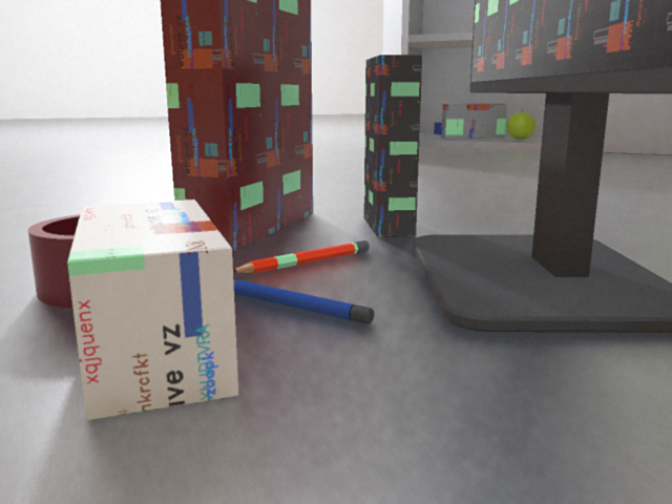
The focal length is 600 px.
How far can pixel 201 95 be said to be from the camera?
51.4 centimetres

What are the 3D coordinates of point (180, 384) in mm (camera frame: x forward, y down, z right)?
(276, 61, -72)

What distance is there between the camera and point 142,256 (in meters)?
0.257

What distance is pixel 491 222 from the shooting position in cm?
67.5

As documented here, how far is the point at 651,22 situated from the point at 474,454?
215mm

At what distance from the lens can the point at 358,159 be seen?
4.310 ft

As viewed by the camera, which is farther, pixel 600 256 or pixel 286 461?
pixel 600 256

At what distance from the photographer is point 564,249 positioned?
1.427 feet

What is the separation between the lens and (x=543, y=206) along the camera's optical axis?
1.526 ft

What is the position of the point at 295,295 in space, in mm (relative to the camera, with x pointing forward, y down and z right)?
(402, 29, -27)

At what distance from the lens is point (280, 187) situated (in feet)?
2.063

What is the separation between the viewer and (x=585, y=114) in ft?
1.348

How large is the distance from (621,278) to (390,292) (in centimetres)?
16.7

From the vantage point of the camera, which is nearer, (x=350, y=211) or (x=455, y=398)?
(x=455, y=398)

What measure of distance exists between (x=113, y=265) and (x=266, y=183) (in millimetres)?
351

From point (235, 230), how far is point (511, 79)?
0.276 metres
